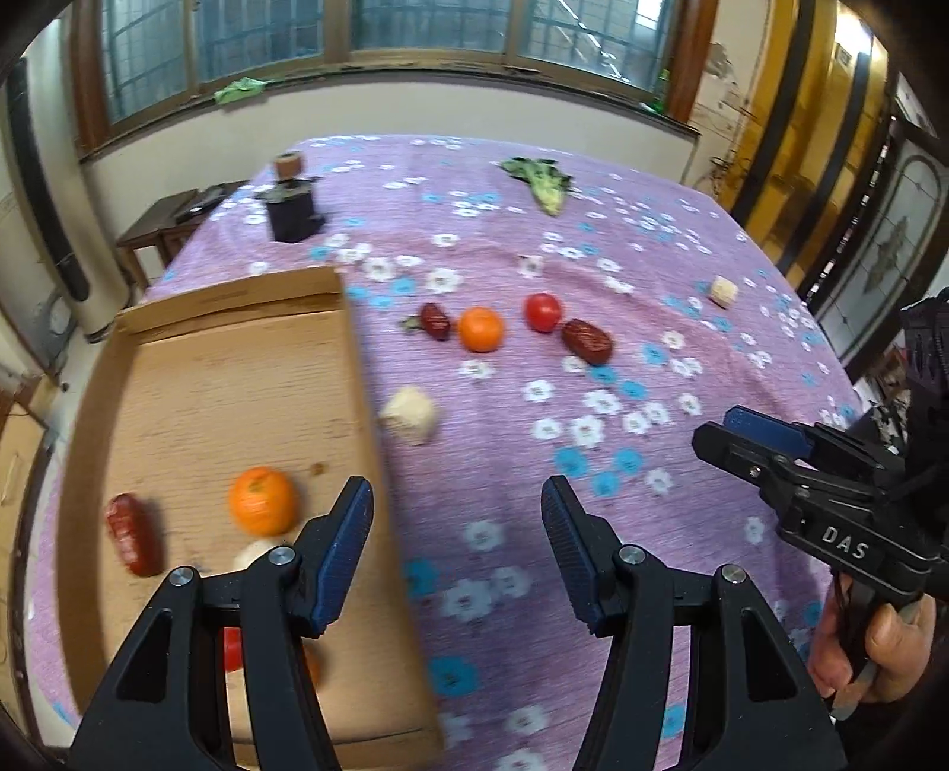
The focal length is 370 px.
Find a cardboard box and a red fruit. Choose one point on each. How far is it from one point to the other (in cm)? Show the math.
Cardboard box: at (212, 384), depth: about 21.7 cm
Red fruit: at (541, 309), depth: about 26.5 cm
Difference in the image plane: about 24.2 cm
Depth difference = 26.5 - 21.7 = 4.8 cm
Distance = sqrt(difference in the image plane^2 + depth difference^2) = sqrt(24.2^2 + 4.8^2) = 24.7 cm
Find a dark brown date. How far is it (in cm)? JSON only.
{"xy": [588, 341], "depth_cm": 25.4}
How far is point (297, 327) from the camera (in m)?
0.26
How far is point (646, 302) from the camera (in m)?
0.29
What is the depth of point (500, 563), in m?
0.18
